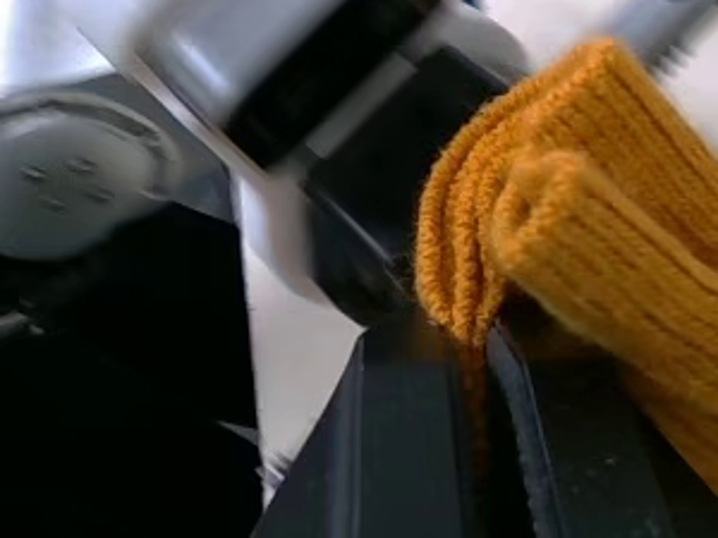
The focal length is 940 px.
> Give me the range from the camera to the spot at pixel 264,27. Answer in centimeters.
10.9 centimeters.
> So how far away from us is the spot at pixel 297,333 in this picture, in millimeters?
280 millimeters.
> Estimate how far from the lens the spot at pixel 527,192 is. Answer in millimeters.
78 millimeters.
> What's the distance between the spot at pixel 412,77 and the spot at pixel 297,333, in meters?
0.156 meters.
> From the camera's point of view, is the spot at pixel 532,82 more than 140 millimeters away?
No.
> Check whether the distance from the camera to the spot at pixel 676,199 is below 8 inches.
Yes.
